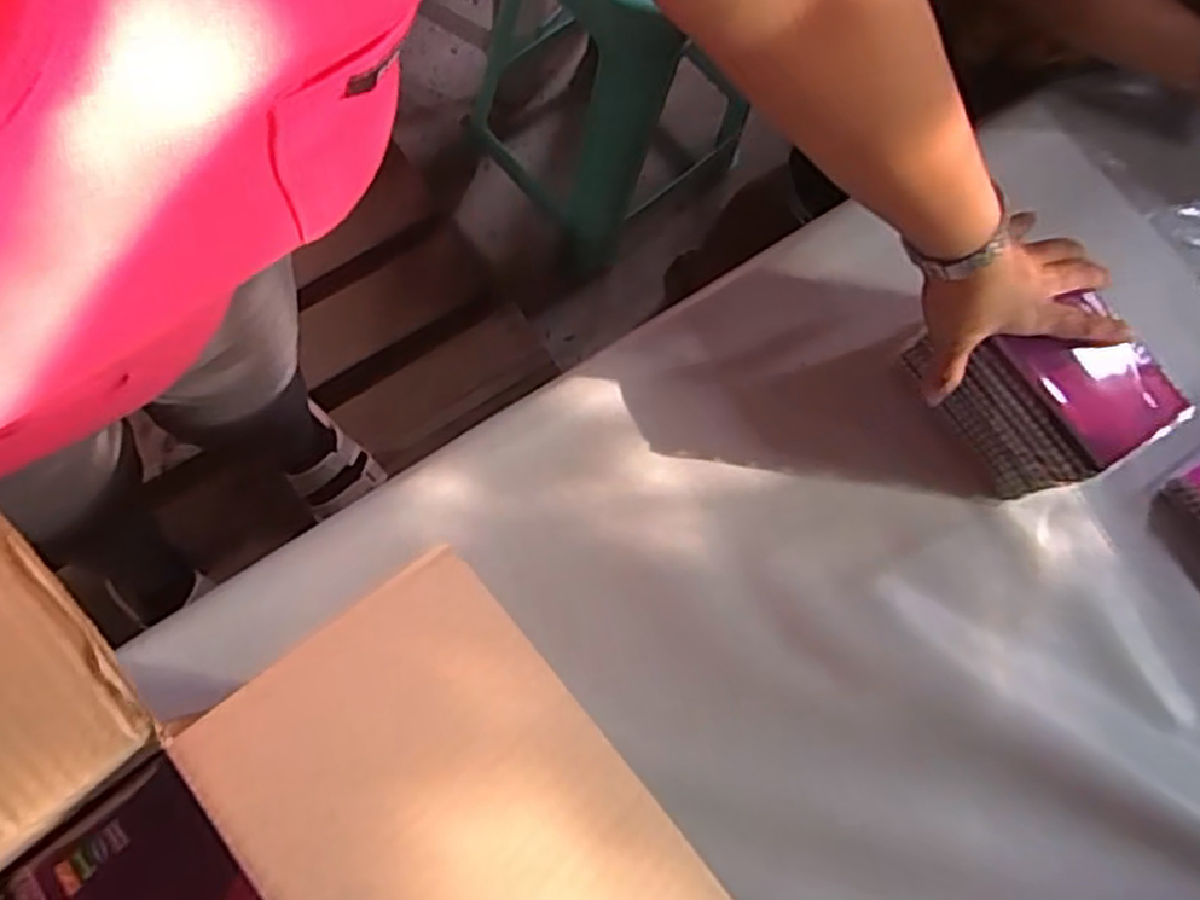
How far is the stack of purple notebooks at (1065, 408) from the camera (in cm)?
61.0
